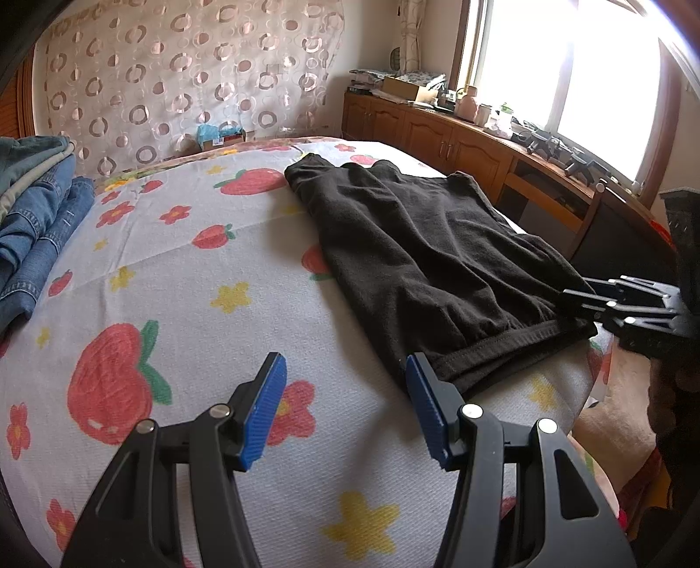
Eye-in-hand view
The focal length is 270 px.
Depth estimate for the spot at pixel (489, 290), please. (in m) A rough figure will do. 0.15 metres
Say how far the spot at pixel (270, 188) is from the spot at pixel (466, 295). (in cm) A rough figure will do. 22 centimetres
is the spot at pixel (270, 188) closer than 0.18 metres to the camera no
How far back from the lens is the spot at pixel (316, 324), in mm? 147 millimetres
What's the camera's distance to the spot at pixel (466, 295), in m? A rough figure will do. 0.15 metres
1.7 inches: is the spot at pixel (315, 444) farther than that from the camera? yes
